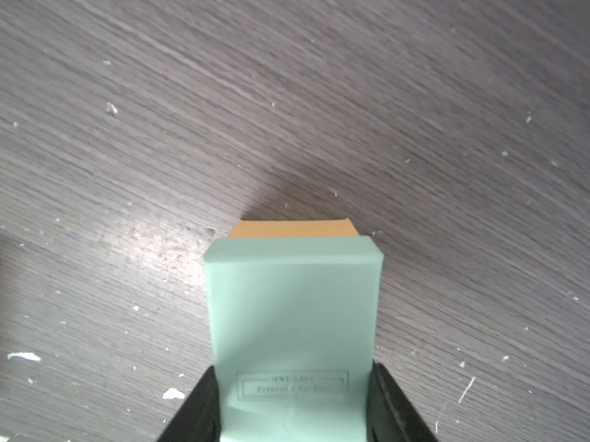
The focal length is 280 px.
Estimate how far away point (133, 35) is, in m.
0.105
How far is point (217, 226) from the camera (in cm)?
12.4
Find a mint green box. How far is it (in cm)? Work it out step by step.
Position in the image: (292, 290)
Opposite edges: (212, 351), (372, 351)
Apparent span = 372 − 212 = 160 px
Real span ≈ 4.5 cm
Depth = focal length × real span / apparent span = 280 × 4.5 / 160 = 7.9 cm
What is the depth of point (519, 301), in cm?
13.3
